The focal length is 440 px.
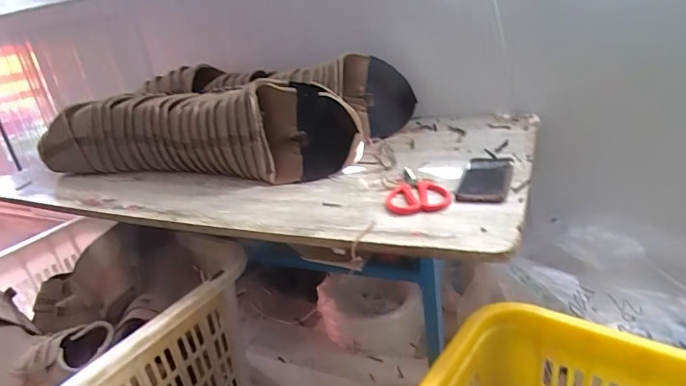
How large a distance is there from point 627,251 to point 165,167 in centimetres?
100.9

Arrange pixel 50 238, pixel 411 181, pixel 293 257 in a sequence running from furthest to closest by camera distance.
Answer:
pixel 50 238, pixel 293 257, pixel 411 181

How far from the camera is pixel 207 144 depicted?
90.2 centimetres

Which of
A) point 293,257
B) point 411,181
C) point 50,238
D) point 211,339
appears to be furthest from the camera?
point 50,238

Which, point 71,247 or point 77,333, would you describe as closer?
point 77,333

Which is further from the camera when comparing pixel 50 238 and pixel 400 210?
pixel 50 238

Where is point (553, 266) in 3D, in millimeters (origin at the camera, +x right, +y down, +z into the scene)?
(449, 158, 940)

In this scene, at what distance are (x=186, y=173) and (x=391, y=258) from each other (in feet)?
1.64

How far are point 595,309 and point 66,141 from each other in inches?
48.19

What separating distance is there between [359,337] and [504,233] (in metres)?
0.69

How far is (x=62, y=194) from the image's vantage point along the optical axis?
1.01 metres

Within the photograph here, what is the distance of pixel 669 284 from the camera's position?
859 mm

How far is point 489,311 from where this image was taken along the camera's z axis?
639mm

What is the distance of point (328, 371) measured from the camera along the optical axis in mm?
1112

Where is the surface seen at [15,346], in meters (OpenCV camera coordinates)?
(-0.626, 0.294, 0.843)

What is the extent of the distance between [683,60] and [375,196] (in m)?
0.90

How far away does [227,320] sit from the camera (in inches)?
34.66

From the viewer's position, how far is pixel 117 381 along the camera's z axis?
2.213ft

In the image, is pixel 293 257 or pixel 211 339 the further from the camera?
pixel 293 257

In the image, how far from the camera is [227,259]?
908 millimetres

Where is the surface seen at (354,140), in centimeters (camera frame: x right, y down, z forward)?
(2.3, -10.2, 85.5)

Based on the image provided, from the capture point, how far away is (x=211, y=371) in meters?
0.85

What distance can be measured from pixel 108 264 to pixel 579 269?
93.9 centimetres
